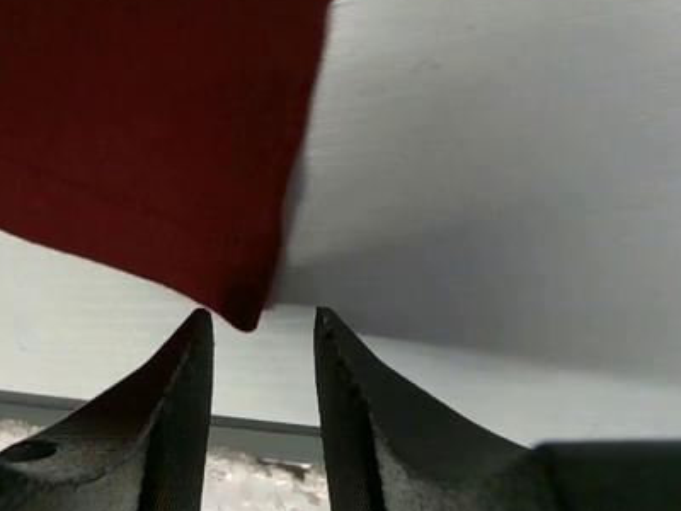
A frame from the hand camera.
**Question:** Tell me the distance from the viewpoint to the surface at (x=339, y=322).
**Answer:** approximately 137 millimeters

**Question:** Please tell me the depth of the surface at (x=424, y=353) as seen from the camera.
**Answer:** approximately 147 millimeters

**Question:** Of the surface at (x=17, y=275) and the surface at (x=675, y=167), is the latter farther from the camera? Yes or no?
**Answer:** no

**Question:** which one closer to camera, the surface at (x=254, y=505) or the surface at (x=627, y=179)?
**Answer:** the surface at (x=627, y=179)

**Question:** how far is it the surface at (x=424, y=353) to the surface at (x=627, y=179)
**Answer:** approximately 57 millimeters

**Question:** Need depth of the surface at (x=234, y=70) from the camera.
**Answer:** approximately 115 millimeters

**Question:** what's the real distance the surface at (x=675, y=167) to the surface at (x=254, y=505)
**Answer:** approximately 145 millimeters

